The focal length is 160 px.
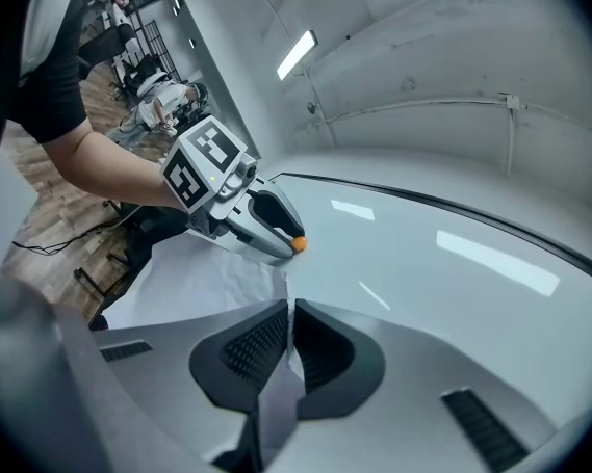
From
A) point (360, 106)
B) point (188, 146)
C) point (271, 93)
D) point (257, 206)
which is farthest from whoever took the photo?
point (271, 93)

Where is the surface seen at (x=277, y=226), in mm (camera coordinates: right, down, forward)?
(-29, -16, 244)

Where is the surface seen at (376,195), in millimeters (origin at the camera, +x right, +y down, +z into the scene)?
(132, -65, 235)

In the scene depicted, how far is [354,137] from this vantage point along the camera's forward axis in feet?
6.13

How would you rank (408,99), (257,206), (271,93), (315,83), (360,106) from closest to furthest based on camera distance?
(257,206), (408,99), (360,106), (315,83), (271,93)

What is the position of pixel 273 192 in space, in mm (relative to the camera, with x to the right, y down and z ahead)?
(-34, -65, 225)

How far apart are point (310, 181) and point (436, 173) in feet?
3.49

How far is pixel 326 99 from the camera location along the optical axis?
6.043 feet

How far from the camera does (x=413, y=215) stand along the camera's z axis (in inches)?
6.48

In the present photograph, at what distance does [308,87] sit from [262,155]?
1.97 m

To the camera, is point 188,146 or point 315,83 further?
point 315,83

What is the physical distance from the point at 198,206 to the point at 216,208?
2.0 centimetres

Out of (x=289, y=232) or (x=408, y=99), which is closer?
(x=289, y=232)

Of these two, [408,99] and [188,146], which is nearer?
[188,146]

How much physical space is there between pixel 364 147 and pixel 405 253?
221.3cm

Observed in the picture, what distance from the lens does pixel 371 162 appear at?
1.36 meters

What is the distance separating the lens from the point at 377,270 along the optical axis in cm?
13.8

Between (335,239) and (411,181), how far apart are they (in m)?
1.08

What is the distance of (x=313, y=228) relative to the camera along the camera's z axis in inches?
9.45

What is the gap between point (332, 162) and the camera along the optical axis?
178.4 centimetres

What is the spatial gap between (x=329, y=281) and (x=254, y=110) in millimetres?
4175

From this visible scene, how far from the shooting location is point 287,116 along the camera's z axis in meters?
3.14

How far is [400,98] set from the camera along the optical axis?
1025 millimetres
